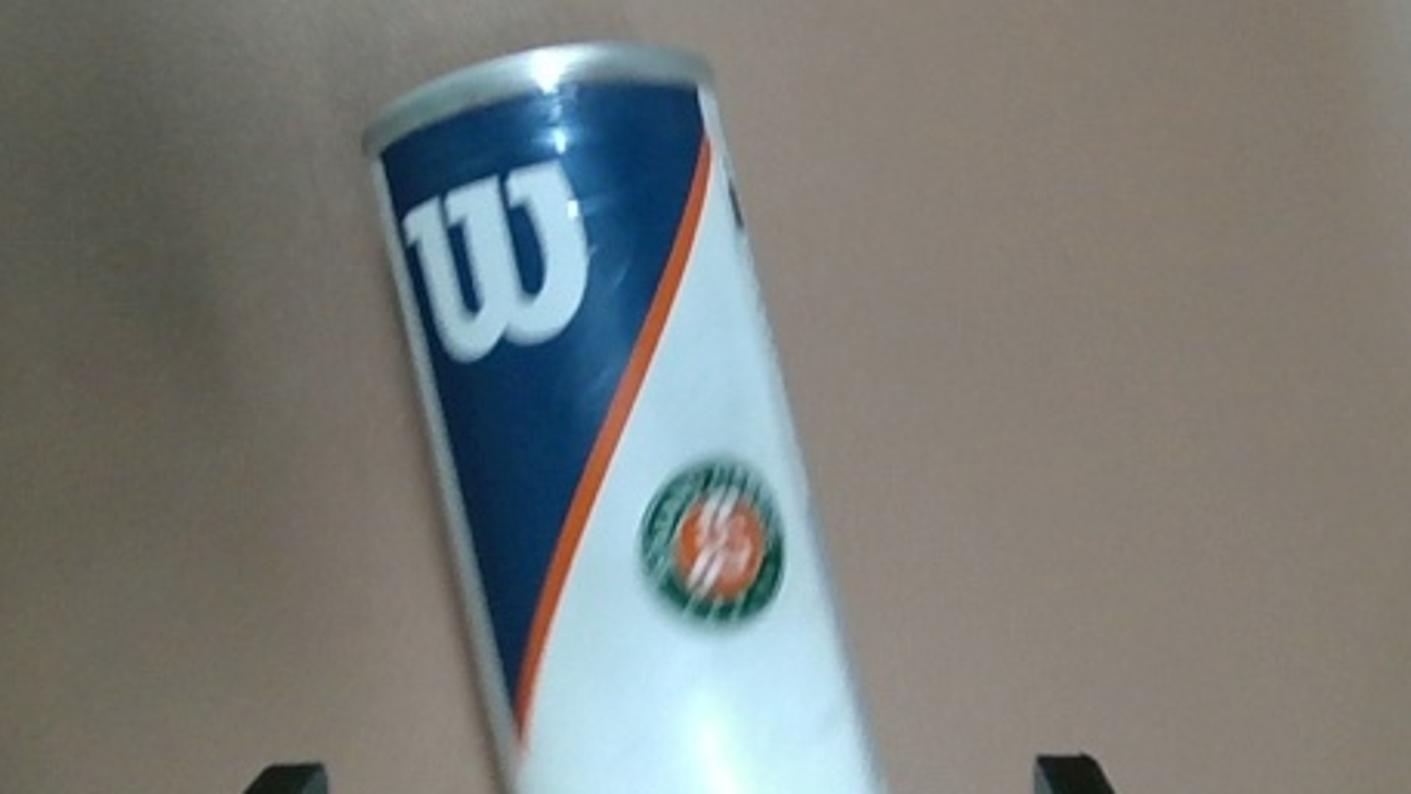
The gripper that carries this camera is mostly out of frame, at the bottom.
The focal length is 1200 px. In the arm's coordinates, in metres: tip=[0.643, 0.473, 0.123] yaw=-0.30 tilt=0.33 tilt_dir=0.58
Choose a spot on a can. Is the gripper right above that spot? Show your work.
Can: at (653, 585)
Spot straight below the gripper: (656, 739)
Offset right in the picture ≈ -0.001 m
Offset up in the picture ≈ 0.025 m
Picture right, in the arm's axes = (cos(yaw), sin(yaw)) = (cos(-0.30), sin(-0.30)) = (0.955, -0.296)
Picture up, in the arm's axes = (-sin(yaw), cos(yaw)) = (0.296, 0.955)
Move = offset right * picture right + offset up * picture up = -0.001 * (0.955, -0.296) + 0.025 * (0.296, 0.955) = (0.006, 0.024) m
New position = tip + move = (0.643, 0.473) + (0.006, 0.024) = (0.649, 0.497) m
Length of the move = sqrt(0.006^2 + 0.024^2) = 0.025 m
Lined up (within 0.02 m)? 0.025 >= 0.02, so no
